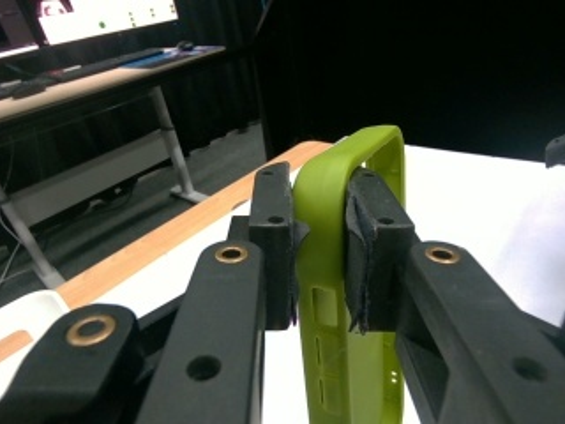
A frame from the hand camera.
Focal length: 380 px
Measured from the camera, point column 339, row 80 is 147 cm away.
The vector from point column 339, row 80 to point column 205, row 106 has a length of 125 cm.
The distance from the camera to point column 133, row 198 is 218 cm.
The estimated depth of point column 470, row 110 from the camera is 112 cm.
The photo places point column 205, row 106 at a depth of 248 cm.
